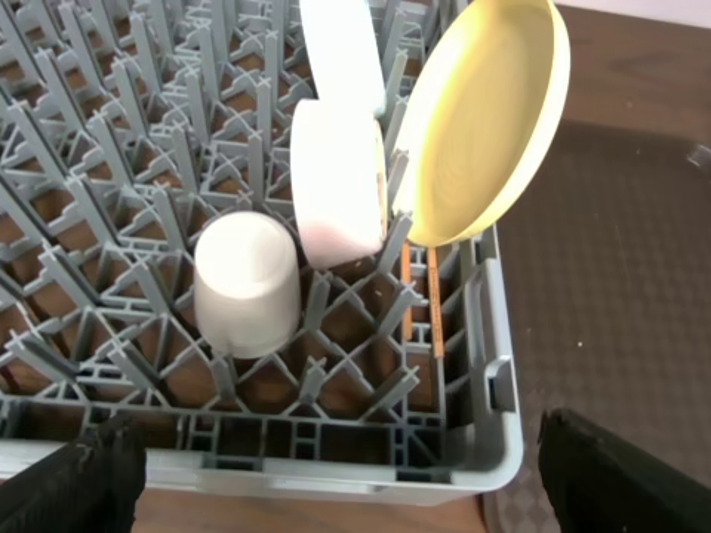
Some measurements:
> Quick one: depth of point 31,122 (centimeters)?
32.4 cm, roughly.
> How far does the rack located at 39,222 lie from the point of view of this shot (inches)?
The camera is 13.7 in from the rack located at 39,222.
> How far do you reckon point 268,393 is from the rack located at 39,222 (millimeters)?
It comes to 214 mm.
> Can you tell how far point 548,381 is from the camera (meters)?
0.385 m.
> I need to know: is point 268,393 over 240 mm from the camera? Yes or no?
yes
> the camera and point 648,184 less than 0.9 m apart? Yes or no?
yes
